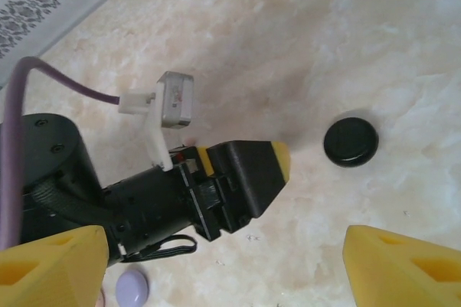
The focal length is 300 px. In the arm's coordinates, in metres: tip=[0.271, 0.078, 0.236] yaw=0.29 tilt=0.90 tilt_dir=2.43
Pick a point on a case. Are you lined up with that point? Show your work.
Case: at (351, 142)
Spot straight below the gripper: (361, 219)
Offset right in the picture ~ 0.003 m
Offset up in the picture ~ 0.069 m
Picture right, in the arm's axes = (cos(yaw), sin(yaw)) = (cos(0.29), sin(0.29)) = (0.958, 0.286)
Picture up, in the arm's axes = (-sin(yaw), cos(yaw)) = (-0.286, 0.958)
Move = offset right * picture right + offset up * picture up = 0.003 * (0.958, 0.286) + 0.069 * (-0.286, 0.958) = (-0.017, 0.067) m
Goal = tip + move = (0.271, 0.078) + (-0.017, 0.067) = (0.254, 0.145) m
Distance to move = sqrt((-0.017)**2 + 0.067**2) = 0.069 m
Lined up (within 0.02 m)? 0.069 >= 0.02, so no
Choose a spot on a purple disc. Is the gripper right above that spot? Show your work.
Purple disc: at (132, 288)
Spot straight below the gripper: (361, 219)
Offset right in the picture ~ -0.284 m
Offset up in the picture ~ -0.088 m
Picture right, in the arm's axes = (cos(yaw), sin(yaw)) = (cos(0.29), sin(0.29)) = (0.958, 0.286)
Picture up, in the arm's axes = (-sin(yaw), cos(yaw)) = (-0.286, 0.958)
Move = offset right * picture right + offset up * picture up = -0.284 * (0.958, 0.286) + (-0.088) * (-0.286, 0.958) = (-0.247, -0.166) m
Goal = tip + move = (0.271, 0.078) + (-0.247, -0.166) = (0.024, -0.088) m
Distance to move = sqrt((-0.247)**2 + (-0.166)**2) = 0.298 m
Lined up (within 0.02 m)? 0.298 >= 0.02, so no
